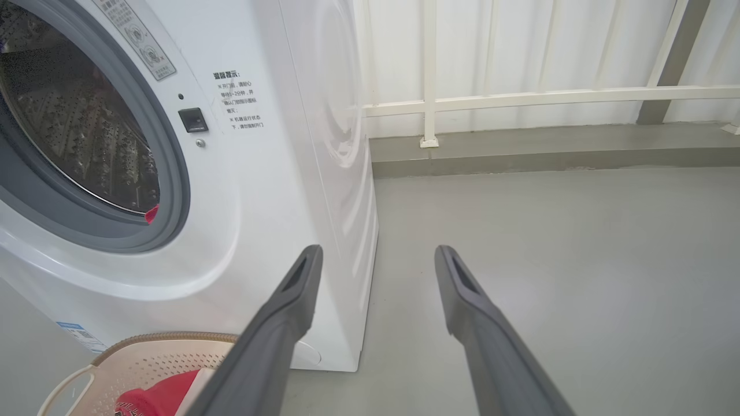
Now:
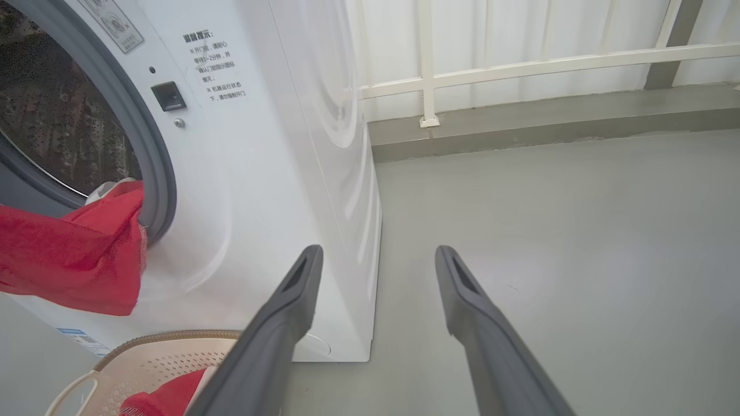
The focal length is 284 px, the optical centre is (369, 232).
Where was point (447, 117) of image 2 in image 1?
[446, 138]
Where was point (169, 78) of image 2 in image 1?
[195, 105]
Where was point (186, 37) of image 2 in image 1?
[216, 74]
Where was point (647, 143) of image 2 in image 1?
[636, 175]
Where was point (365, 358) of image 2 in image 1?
[354, 368]
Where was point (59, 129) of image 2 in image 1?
[76, 131]
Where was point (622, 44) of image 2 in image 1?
[616, 81]
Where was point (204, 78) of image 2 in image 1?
[229, 110]
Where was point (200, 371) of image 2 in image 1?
[193, 372]
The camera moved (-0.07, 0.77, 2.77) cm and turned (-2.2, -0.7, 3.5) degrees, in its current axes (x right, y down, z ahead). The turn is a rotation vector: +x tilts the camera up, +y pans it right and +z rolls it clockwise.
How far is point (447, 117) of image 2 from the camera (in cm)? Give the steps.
Match in image 1: (446, 138)
Lens distortion: small
Corrected for the turn = (446, 138) rotated by (2.2, 0.7, -3.5) degrees = (445, 121)
Shift in y = 121 - 117 = 4 px, too small to triangulate
Depth ≈ 113.9 cm
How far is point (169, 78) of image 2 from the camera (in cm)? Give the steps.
Match in image 1: (195, 105)
Lens distortion: small
Corrected for the turn = (195, 105) rotated by (2.2, 0.7, -3.5) degrees = (189, 104)
Shift in y = 104 - 78 = 26 px
Pixels from centre = 104 - 232 = -128 px
Depth = (focal length · move down - pixels from centre · move ahead) / shift = (284 · 0.77 - (-128) · 2.77) / 26 = (218.68 - (-354.56)) / 26 = 573.24 / 26 = 22.0 cm
